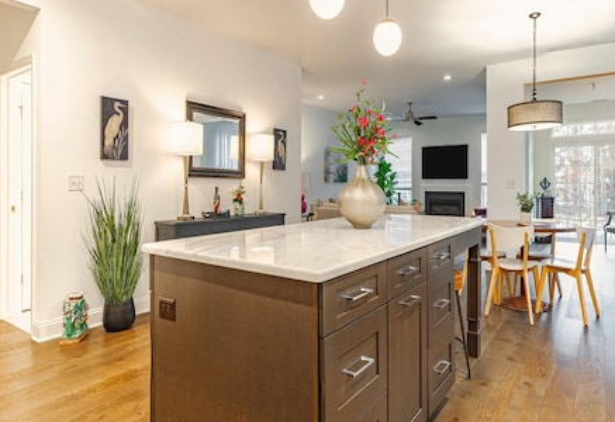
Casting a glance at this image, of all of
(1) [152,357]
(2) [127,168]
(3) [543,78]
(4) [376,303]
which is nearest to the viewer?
(4) [376,303]

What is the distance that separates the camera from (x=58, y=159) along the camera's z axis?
327 centimetres

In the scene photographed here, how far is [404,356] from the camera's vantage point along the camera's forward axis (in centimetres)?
157

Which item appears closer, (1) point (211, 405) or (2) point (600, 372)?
(1) point (211, 405)

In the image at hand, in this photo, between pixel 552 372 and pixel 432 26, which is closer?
pixel 552 372

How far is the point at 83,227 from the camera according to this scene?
3.42 metres

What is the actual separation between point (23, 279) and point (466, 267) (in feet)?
12.1

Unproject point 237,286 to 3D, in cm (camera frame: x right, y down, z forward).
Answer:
(-22, 24, 131)

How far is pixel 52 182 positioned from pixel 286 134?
9.20 feet

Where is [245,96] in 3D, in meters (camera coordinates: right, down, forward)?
(-0.69, -1.32, 4.80)

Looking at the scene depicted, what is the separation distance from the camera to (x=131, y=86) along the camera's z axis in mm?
3705

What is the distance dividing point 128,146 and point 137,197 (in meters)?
0.44

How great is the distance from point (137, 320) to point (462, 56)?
4.65 metres

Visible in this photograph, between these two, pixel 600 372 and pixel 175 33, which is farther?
pixel 175 33

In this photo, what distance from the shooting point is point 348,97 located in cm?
765

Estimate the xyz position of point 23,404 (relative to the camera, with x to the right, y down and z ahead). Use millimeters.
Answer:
(-1462, 1007, 2255)

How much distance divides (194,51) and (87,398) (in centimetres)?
327

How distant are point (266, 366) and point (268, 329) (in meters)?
0.11

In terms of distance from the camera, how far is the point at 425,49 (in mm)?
4748

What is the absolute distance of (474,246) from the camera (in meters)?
2.51

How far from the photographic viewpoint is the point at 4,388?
244 cm

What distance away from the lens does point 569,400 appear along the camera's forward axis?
6.70ft

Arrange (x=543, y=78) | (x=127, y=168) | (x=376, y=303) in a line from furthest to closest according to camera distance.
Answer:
(x=543, y=78) → (x=127, y=168) → (x=376, y=303)
